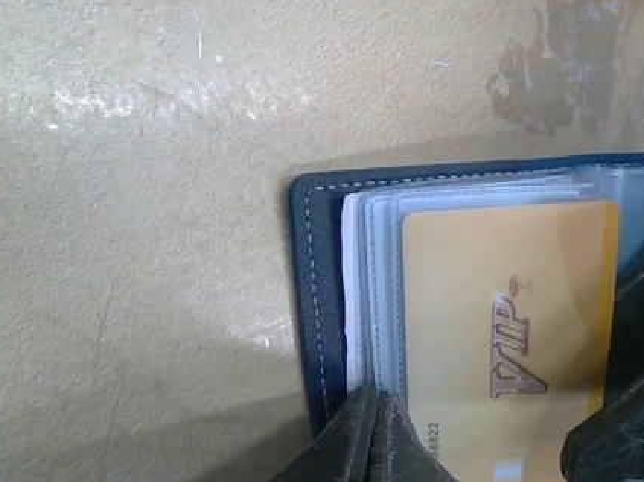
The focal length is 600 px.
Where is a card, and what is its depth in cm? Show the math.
Position in the image: (509, 294)
Endpoints: (407, 356), (607, 351)
Apparent size = √((607 − 407)² + (356 − 351)²) = 200 px
True size ≈ 5.4 cm
Depth = focal length × true size / apparent size = 600 × 5.4 / 200 = 16.2 cm
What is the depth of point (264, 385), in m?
0.136
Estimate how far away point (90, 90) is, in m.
0.105
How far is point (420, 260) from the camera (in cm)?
14.1
